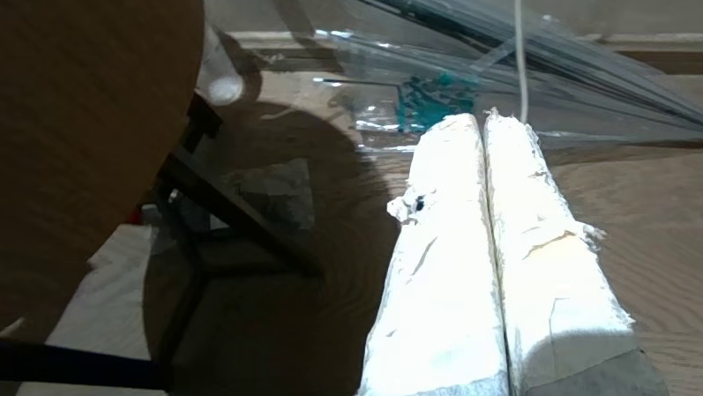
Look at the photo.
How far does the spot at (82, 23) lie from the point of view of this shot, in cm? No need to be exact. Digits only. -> 27
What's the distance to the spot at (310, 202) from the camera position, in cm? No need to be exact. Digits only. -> 80
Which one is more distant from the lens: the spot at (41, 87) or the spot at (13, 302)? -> spot at (13, 302)
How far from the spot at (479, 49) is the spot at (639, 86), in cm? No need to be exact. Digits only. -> 21
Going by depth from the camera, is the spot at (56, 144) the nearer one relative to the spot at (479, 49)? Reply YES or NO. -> YES.
